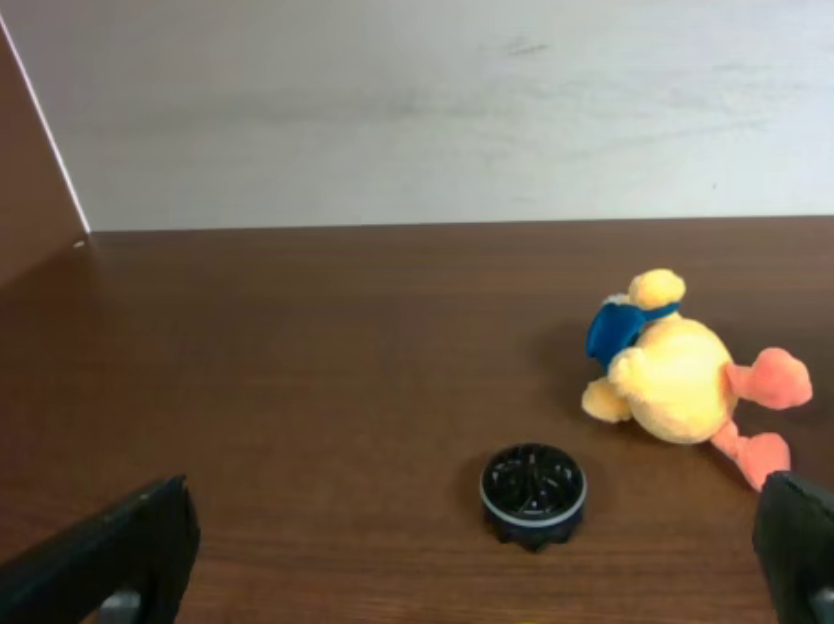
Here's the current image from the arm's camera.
Query: Measure how far the yellow plush duck is from the gripper's fingertips. (in cm)
Result: about 23.3 cm
